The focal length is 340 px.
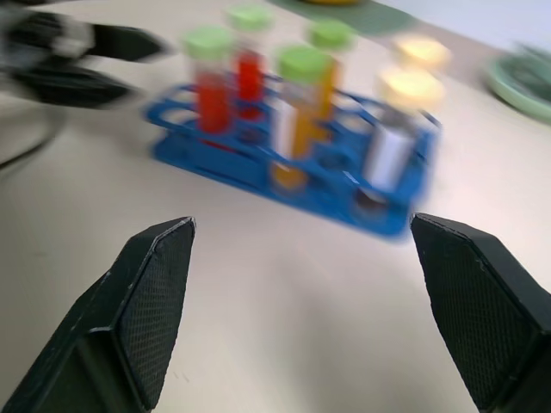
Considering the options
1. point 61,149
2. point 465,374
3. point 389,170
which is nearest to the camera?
point 465,374

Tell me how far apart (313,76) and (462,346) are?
183mm

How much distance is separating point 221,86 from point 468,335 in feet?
0.776

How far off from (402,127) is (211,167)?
5.87 inches

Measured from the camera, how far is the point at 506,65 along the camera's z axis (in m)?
0.454

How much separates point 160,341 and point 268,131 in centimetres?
22.3

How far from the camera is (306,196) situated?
0.889 ft

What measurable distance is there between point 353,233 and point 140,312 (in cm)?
21.5

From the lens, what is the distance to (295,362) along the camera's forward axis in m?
0.190

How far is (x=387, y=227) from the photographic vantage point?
0.262m

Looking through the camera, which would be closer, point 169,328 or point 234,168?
point 169,328

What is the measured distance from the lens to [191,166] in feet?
0.947

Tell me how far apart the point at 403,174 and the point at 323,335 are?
0.129 meters

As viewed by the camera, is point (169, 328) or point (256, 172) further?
point (256, 172)

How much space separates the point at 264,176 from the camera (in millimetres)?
271

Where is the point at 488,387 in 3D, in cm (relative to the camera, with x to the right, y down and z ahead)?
(4.3, 3.5, 6.6)

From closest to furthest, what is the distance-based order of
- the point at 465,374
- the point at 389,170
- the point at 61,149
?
the point at 465,374 → the point at 389,170 → the point at 61,149

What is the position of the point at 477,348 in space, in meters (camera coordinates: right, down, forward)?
(0.043, 0.028, 0.069)

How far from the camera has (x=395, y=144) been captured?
0.219 metres

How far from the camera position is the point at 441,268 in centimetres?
8.3

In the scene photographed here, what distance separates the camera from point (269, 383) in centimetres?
18.2

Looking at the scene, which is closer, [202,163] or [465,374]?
[465,374]

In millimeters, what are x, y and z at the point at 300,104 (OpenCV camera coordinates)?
(21, -70, 229)
